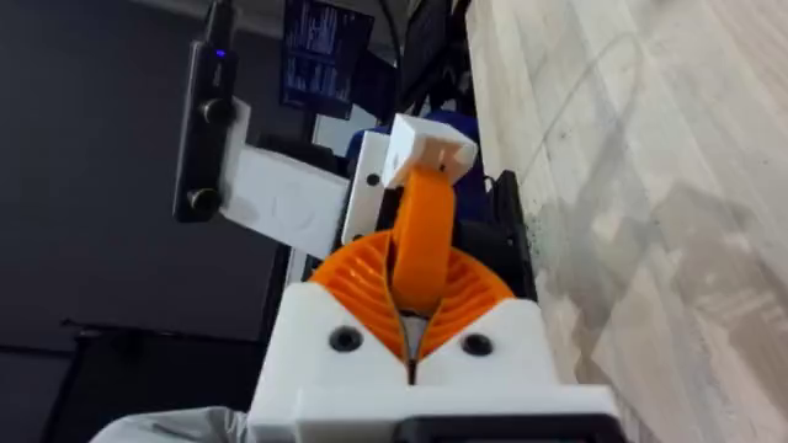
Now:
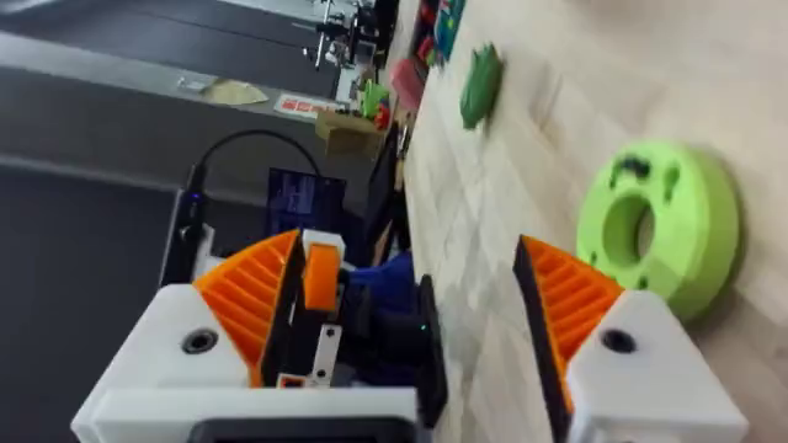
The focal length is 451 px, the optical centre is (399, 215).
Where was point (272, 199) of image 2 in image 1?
[289, 34]
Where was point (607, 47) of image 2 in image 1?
out of view
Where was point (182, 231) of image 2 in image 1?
[205, 108]
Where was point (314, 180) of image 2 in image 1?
[337, 13]
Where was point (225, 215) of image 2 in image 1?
[234, 46]
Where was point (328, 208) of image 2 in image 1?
[351, 49]
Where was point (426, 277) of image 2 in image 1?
[508, 173]
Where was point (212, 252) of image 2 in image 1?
[247, 142]
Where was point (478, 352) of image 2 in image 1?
[607, 307]
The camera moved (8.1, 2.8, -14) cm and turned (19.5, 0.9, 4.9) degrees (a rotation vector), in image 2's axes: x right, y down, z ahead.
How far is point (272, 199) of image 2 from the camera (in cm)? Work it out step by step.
In image 1: (289, 34)
Lens distortion: small
Without the rotation = (289, 34) rotated by (-19.5, -0.9, -4.9) degrees = (281, 205)
Disparity in x = 281 − 272 = 9 px, too small to triangulate
Depth by eye ≈ 226.0 cm
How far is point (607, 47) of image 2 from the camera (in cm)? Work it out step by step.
In image 1: out of view, so can't triangulate
Depth by eye ≈ 30.1 cm
